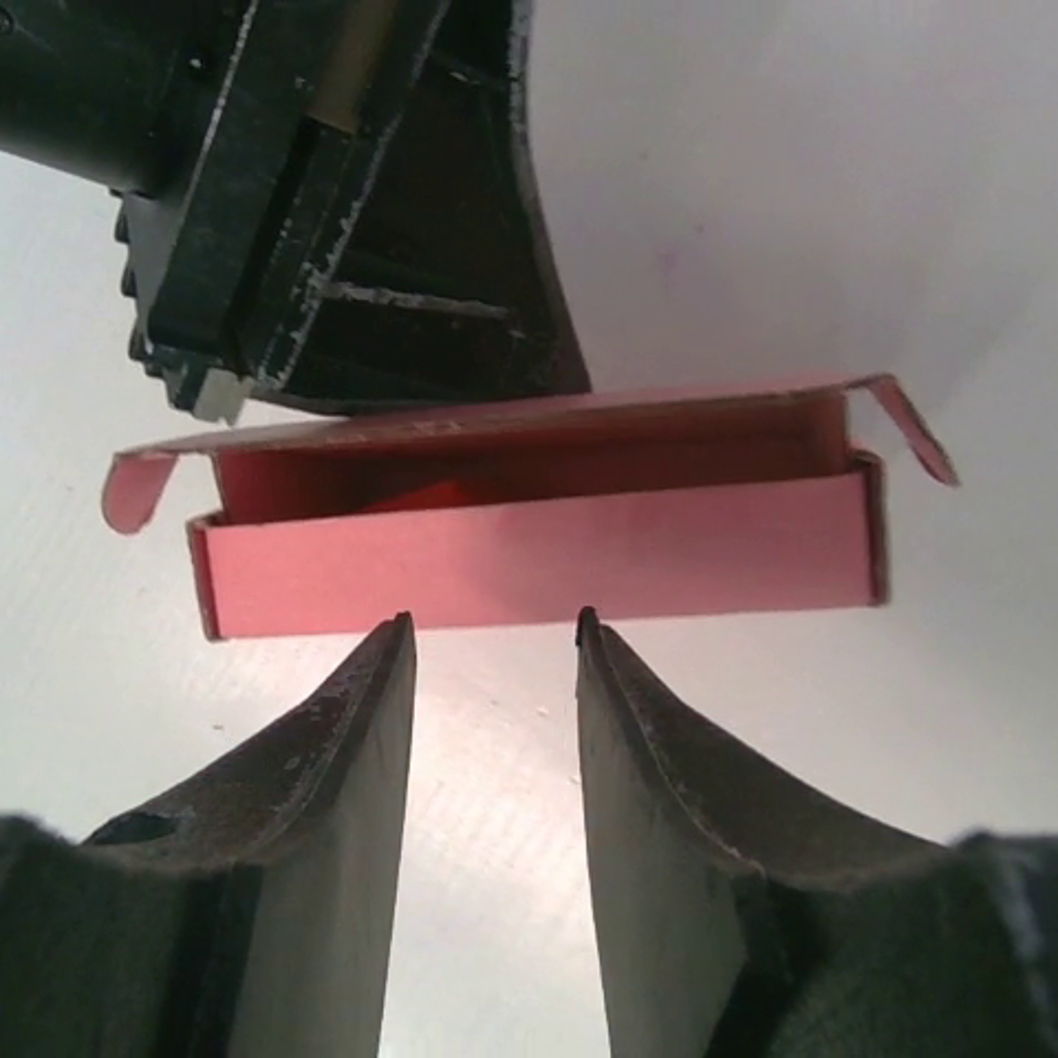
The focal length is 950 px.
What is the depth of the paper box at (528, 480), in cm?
17.2
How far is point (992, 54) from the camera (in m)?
0.221
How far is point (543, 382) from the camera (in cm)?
20.6
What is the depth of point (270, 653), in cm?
27.4
